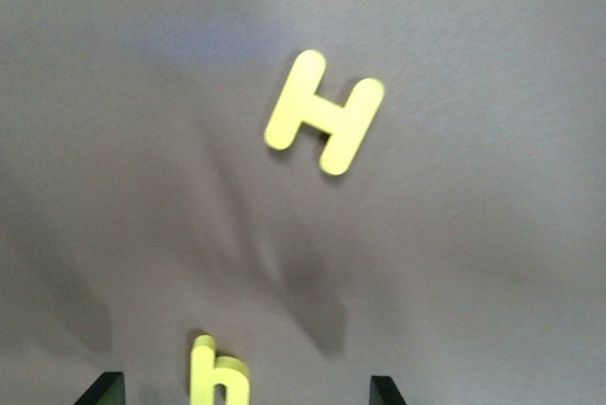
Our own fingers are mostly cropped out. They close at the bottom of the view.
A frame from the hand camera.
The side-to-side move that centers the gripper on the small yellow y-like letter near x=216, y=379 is 1.2 centimeters to the left.
